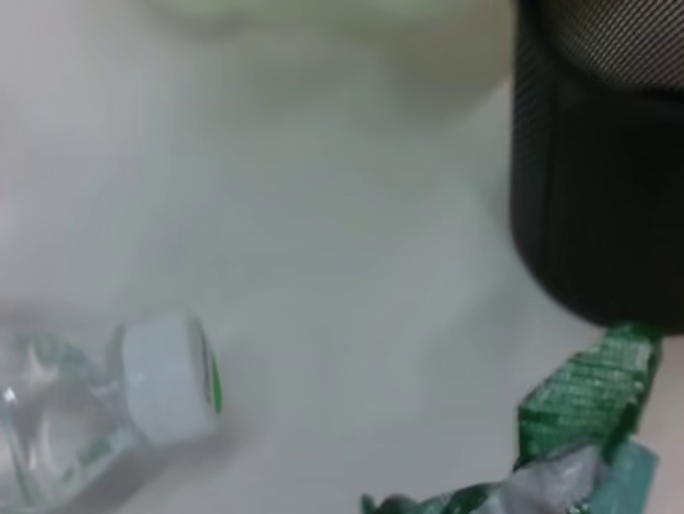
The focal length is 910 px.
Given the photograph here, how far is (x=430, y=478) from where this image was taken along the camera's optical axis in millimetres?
243

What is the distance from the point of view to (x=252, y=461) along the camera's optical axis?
25.3cm

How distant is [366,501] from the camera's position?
0.797ft

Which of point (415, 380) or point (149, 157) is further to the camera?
point (149, 157)

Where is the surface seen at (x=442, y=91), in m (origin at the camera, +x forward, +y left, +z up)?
(0.301, -0.033, 0.055)

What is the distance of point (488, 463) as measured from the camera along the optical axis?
0.243 metres

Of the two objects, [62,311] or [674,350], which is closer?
[674,350]

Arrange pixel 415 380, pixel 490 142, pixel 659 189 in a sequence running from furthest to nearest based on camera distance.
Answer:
pixel 490 142 → pixel 415 380 → pixel 659 189

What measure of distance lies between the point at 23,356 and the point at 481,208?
0.137 meters

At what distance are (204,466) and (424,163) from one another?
0.114 metres

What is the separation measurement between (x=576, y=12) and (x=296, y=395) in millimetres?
128

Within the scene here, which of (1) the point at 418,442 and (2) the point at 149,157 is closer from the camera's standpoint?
(1) the point at 418,442

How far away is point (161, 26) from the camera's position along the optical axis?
1.091ft

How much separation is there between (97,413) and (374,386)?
0.076 meters

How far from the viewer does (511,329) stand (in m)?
0.259

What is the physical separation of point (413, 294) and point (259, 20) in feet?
0.403

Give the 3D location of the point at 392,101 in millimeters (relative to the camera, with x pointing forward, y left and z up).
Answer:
(302, -17, 51)

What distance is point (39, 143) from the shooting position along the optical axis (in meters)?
0.316

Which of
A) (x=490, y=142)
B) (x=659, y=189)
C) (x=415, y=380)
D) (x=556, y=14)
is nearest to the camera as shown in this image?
(x=659, y=189)

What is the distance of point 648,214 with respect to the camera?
200 mm

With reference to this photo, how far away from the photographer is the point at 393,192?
286mm

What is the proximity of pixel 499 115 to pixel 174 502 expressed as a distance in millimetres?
154

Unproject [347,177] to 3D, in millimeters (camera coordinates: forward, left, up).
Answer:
(291, -2, 26)
